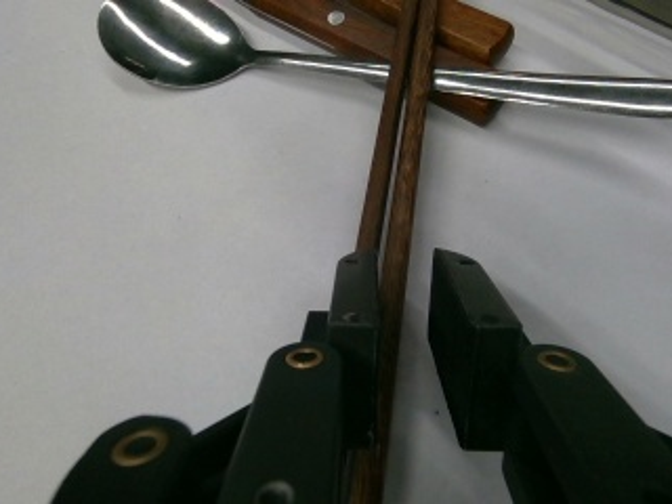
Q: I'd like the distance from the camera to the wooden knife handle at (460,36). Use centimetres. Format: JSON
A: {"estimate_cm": 13.7}
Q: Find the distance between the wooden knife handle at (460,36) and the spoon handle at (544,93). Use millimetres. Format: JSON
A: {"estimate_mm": 33}
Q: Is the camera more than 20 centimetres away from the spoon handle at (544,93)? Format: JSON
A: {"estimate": false}
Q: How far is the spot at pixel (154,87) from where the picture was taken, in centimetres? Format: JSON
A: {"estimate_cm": 16.3}
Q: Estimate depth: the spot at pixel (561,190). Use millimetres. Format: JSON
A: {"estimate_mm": 125}
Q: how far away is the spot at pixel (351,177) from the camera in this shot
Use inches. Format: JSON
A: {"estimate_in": 5.4}
